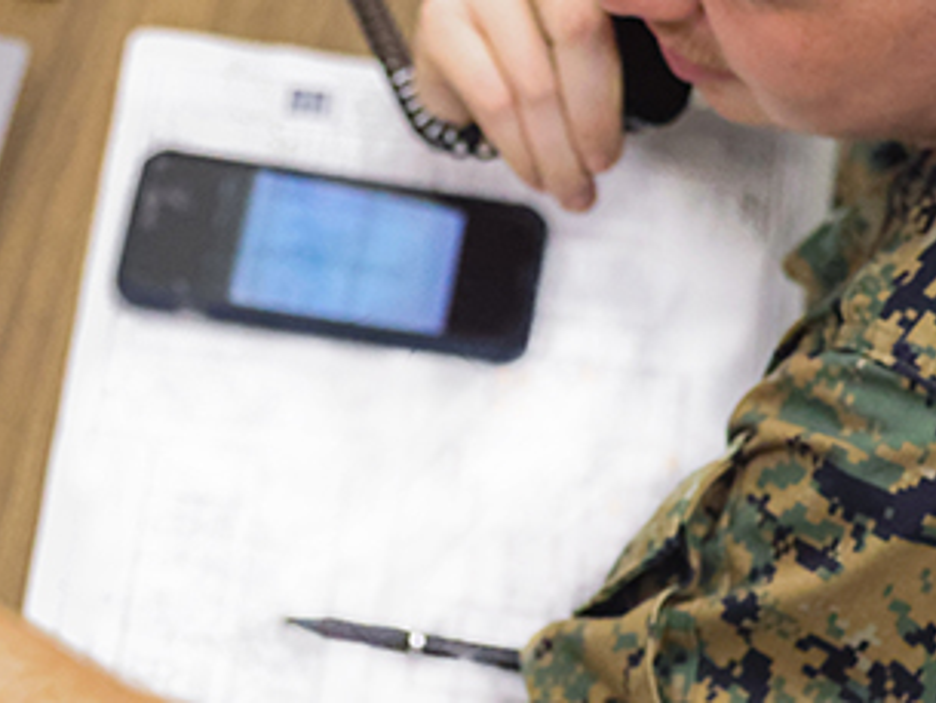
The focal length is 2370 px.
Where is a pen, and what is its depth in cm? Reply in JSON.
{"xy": [409, 643], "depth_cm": 77.6}
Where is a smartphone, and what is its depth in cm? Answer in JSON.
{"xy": [332, 256], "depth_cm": 83.0}
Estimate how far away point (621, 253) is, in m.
0.854
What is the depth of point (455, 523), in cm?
80.0
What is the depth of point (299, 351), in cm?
82.4
